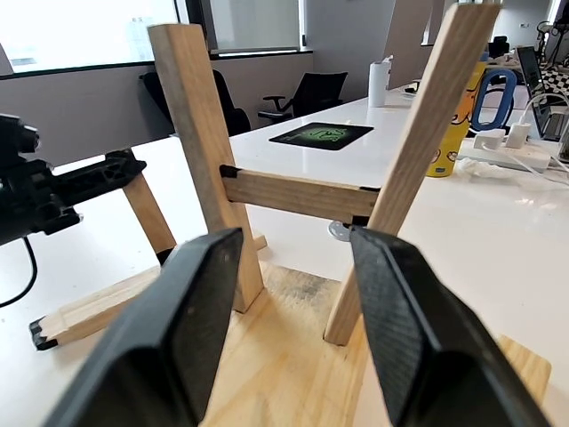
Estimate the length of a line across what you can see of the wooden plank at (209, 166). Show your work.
Physical size ≈ 3.4 cm
Edges: (190, 171), (233, 160)
Size in pixels = √((233 − 190)² + (171 − 160)²) = 44 px
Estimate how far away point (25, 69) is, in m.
1.213
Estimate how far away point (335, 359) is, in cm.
19.3
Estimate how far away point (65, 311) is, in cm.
25.7
